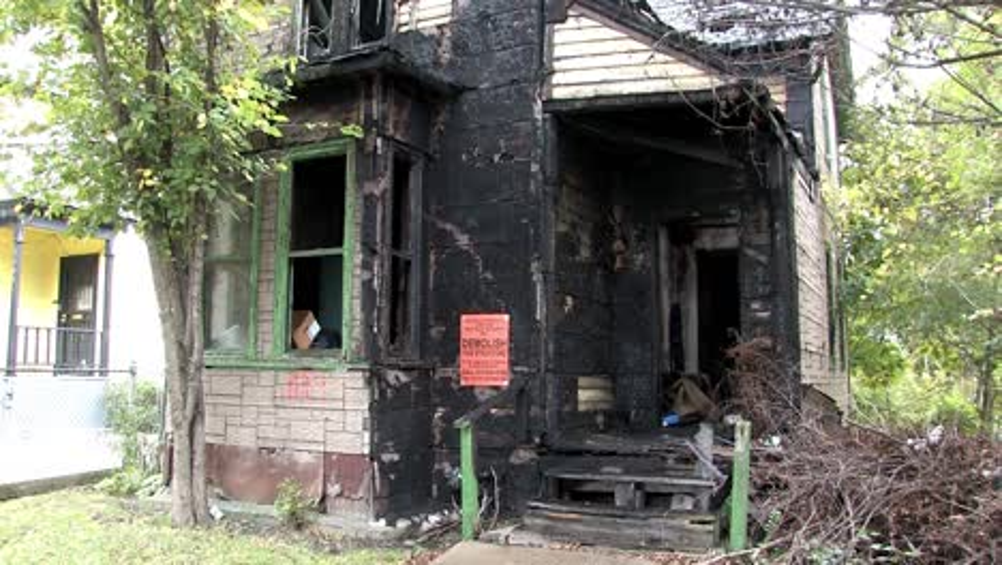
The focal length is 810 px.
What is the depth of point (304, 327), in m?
7.98
